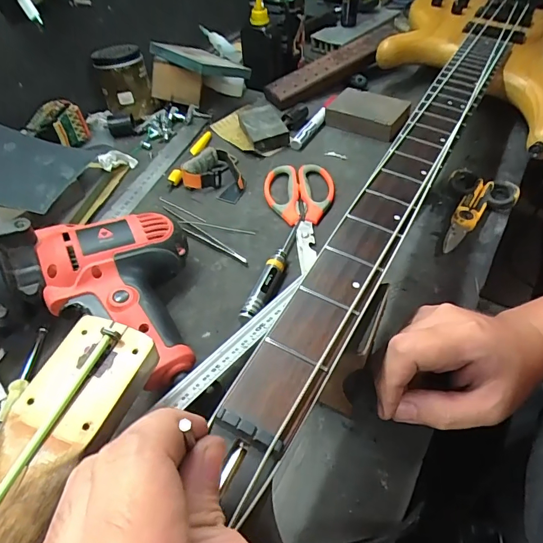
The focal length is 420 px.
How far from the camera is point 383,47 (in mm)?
595

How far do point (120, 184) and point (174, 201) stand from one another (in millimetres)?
88

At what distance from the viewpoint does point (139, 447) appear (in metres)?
0.117

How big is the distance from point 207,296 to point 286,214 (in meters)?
0.134

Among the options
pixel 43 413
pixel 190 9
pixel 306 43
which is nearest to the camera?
pixel 43 413

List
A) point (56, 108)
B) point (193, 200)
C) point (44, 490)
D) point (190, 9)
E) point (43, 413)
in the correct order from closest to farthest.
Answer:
point (44, 490) → point (43, 413) → point (193, 200) → point (56, 108) → point (190, 9)

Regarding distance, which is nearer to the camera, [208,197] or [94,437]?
[94,437]

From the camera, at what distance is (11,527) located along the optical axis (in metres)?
0.210

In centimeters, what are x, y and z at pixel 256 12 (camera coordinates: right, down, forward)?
(-2.2, -38.9, 62.4)

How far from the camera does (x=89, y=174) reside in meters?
0.528

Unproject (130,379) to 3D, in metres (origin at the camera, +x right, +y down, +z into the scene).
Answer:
(-0.088, 0.067, 0.259)

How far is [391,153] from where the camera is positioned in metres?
0.379

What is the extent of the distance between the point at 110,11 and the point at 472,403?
68.9cm

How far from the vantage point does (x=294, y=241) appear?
443mm

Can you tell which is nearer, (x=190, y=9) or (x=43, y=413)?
(x=43, y=413)

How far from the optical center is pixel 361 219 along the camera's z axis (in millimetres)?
314

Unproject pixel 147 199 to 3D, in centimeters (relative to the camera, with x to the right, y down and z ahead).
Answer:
(-15.3, -8.9, 51.3)

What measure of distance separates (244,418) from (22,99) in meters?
0.552

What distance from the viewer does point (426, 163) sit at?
0.369 m

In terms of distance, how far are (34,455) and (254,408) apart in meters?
0.126

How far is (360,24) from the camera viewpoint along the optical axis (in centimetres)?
77.9

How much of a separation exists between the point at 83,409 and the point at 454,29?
27.59 inches

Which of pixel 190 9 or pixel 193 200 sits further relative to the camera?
pixel 190 9
